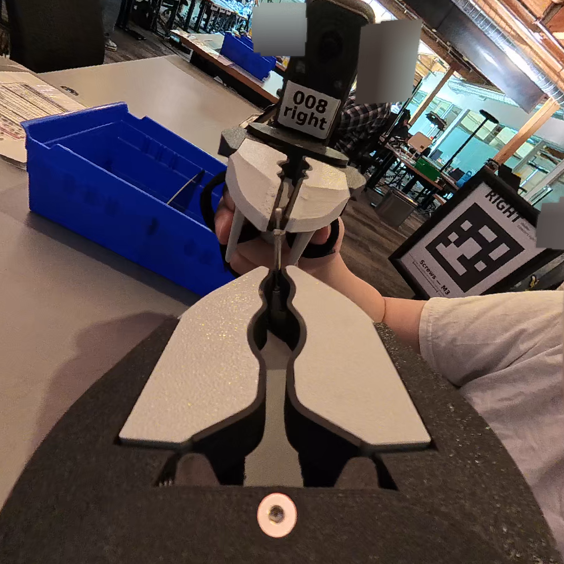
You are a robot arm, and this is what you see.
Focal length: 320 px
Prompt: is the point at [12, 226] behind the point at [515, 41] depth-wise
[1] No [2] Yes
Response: 1

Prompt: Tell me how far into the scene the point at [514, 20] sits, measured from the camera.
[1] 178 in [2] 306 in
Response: 1

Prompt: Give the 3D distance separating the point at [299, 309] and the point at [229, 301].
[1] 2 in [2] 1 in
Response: 2

